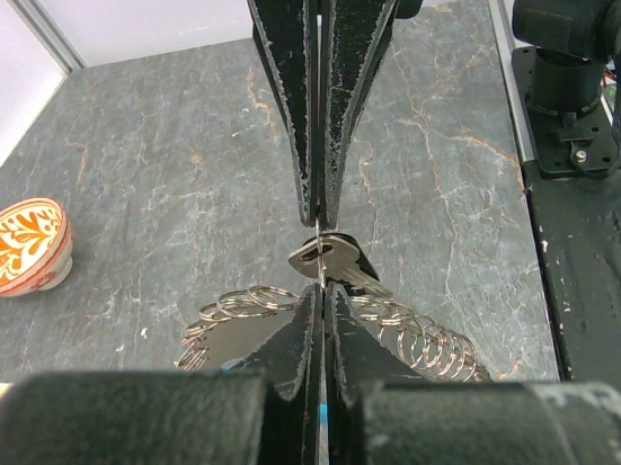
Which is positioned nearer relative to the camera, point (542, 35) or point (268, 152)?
point (542, 35)

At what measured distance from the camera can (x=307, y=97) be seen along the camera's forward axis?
0.124m

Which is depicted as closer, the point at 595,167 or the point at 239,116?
the point at 595,167

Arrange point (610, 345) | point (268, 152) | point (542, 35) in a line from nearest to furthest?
point (610, 345) < point (542, 35) < point (268, 152)

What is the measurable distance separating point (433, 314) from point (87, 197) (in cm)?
45.0

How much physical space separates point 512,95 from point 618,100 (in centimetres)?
12.6

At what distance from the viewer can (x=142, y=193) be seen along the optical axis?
1.775 feet

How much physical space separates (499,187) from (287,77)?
341mm

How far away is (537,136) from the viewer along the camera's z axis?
0.415 metres

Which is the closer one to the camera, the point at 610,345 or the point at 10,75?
the point at 610,345

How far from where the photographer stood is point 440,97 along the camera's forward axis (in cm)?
50.3

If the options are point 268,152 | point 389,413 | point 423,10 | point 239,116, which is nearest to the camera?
point 389,413

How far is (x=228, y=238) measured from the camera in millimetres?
459

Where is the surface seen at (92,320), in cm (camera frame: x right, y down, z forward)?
(-21.5, 8.7, 44.3)

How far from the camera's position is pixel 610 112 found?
428mm

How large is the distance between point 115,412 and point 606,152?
0.458 m

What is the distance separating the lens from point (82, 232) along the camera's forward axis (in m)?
0.527

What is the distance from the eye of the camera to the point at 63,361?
1.385 ft

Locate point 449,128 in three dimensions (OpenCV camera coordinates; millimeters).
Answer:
(149, -111, 470)

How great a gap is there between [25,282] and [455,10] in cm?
61.6

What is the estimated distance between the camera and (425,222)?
0.406 m

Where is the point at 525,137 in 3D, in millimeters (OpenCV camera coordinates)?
(215, -94, 430)

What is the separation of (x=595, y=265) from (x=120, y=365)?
0.413 meters
